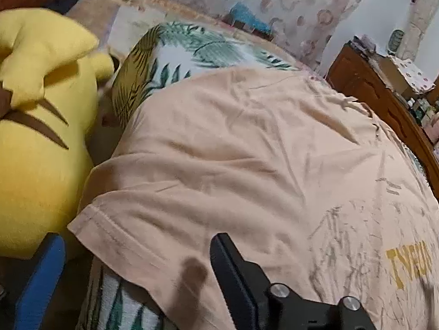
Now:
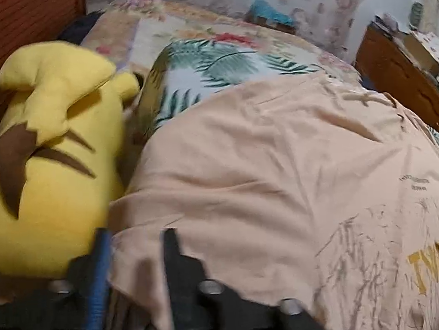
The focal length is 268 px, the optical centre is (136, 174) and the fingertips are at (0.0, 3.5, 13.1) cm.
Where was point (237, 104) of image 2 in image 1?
[228, 84]
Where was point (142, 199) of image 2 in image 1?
[134, 161]
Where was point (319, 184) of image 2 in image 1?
[307, 170]
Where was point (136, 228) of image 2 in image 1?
[125, 191]
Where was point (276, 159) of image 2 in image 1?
[267, 141]
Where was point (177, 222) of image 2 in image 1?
[172, 189]
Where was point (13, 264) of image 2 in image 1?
out of view
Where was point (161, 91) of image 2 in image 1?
[150, 64]
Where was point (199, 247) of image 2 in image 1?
[201, 218]
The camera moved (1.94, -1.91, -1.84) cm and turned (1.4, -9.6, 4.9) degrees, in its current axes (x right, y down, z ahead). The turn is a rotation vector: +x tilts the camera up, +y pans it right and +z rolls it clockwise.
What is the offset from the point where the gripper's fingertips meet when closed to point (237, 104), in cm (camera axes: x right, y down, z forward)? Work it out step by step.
Same point in image 1: (228, 84)
Lens distortion: noticeable, but triangulation still works here
With the camera's turn undone = (228, 84) rotated by (-1.4, 9.6, -4.9) degrees = (272, 75)
Disparity in x = 272 - 237 = 35 px
Pixels from centre = 272 - 136 = 136 px
Depth = (focal length · move right - pixels from centre · move ahead) / disparity = (268 · 1.94 - 136 · (-1.84)) / 35 = (519.92 - (-250.24)) / 35 = 770.16 / 35 = 22.0 cm
Right of the camera ≈ 8.9 cm
Down from the camera ≈ -6.2 cm
From the fingertips = (right, down, depth) - fingertips = (8.9, -6.2, 22.0) - (0.0, 3.5, 13.1) = (8.9, -9.7, 8.9) cm
If I closed now, would that point be between the fingertips? no
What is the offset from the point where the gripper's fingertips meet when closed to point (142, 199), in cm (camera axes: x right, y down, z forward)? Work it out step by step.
Same point in image 1: (134, 161)
Lens distortion: small
With the camera's turn undone = (134, 161) rotated by (-1.4, 9.6, -4.9) degrees = (178, 166)
Disparity in x = 178 - 142 = 36 px
Pixels from centre = 178 - 136 = 42 px
Depth = (focal length · move right - pixels from centre · move ahead) / disparity = (268 · 1.94 - 42 · (-1.84)) / 36 = (519.92 - (-77.28)) / 36 = 597.2 / 36 = 16.6 cm
Right of the camera = (x - centre x) · depth / focal length = (142 - 136) · 16.6 / 268 = 0.4 cm
Down from the camera = (y - centre y) · depth / focal length = (199 - 174) · 16.6 / 268 = 1.5 cm
From the fingertips = (right, down, depth) - fingertips = (0.4, 1.5, 16.6) - (0.0, 3.5, 13.1) = (0.4, -2.0, 3.5) cm
If I closed now, would that point be between the fingertips? no
